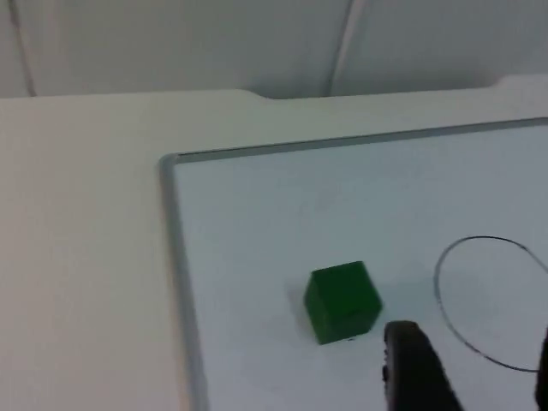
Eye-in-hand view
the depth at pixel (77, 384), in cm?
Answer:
I'd estimate 41.7 cm.
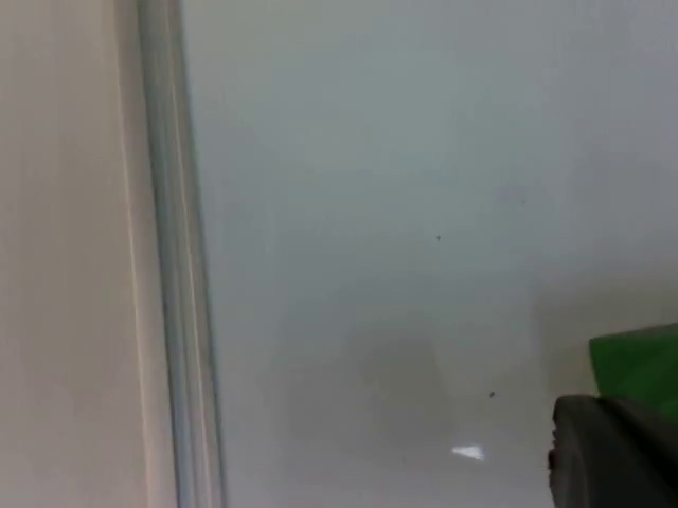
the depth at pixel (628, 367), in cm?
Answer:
I'd estimate 17.0 cm.
